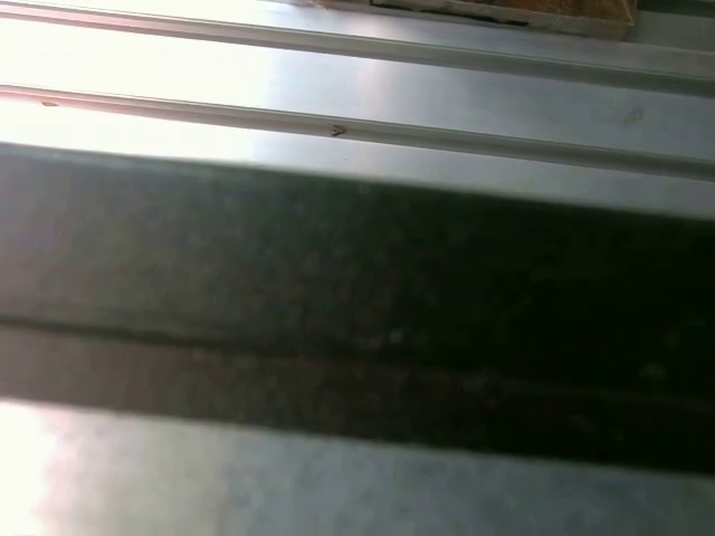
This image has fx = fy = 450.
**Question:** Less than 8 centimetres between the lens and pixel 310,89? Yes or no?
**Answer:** No.

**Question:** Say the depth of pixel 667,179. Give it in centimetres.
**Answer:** 20.0 centimetres.

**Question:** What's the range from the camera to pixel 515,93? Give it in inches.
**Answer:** 7.9 inches.

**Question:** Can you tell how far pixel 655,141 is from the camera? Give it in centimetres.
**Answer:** 20.0 centimetres.

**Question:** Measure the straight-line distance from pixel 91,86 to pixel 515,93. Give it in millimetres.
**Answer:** 194 millimetres.

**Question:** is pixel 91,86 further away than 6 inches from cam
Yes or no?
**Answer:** Yes.

